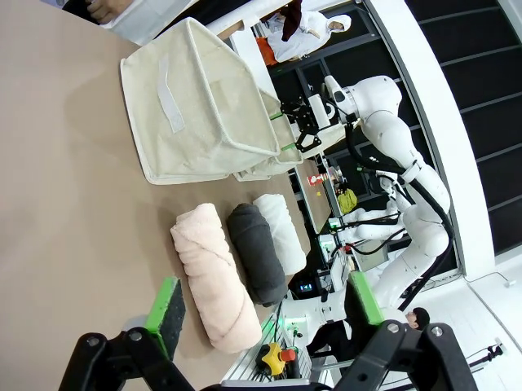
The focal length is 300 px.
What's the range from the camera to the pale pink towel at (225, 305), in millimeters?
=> 379 mm
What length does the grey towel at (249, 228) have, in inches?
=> 8.1 in
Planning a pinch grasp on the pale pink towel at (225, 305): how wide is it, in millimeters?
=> 69 mm
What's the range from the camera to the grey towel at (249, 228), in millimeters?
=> 552 mm
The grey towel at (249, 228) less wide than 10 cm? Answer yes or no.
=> yes
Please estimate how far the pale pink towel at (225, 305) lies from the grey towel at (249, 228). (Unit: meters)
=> 0.196 m
